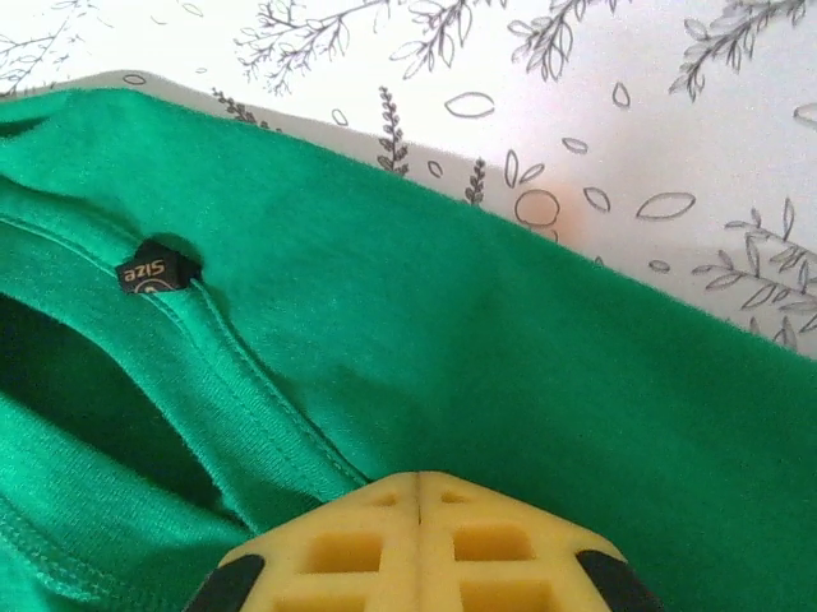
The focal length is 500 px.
is the small dark label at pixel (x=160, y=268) on the right or left of the robot hand in this shot?
left
Which direction, right or left, would a robot push the t-shirt at pixel (x=370, y=328) to get it to the small dark label?
left
